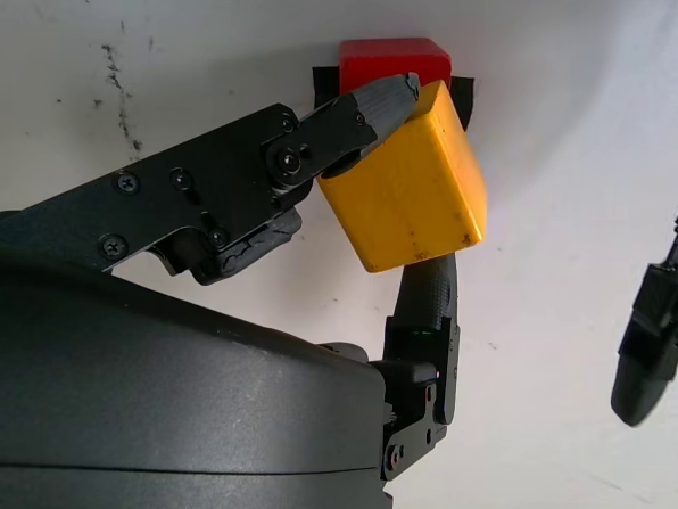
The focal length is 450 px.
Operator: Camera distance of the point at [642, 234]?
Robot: 28.4 centimeters
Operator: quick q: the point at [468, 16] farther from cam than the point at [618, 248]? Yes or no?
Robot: no
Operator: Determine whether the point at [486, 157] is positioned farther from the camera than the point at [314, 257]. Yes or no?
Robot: no
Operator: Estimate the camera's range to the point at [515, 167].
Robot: 26.2 centimeters
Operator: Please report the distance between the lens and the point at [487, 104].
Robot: 24.2 centimeters
